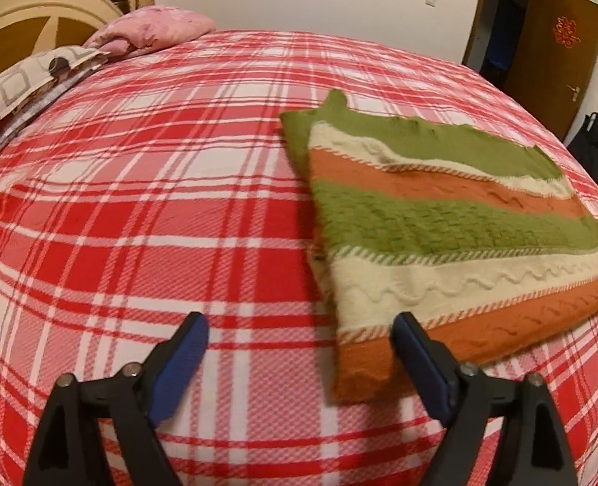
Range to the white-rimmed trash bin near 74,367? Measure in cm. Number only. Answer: No white-rimmed trash bin visible.
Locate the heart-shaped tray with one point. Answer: Not in frame.
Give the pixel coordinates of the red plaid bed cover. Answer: 134,209
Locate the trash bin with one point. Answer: Trash bin not visible.
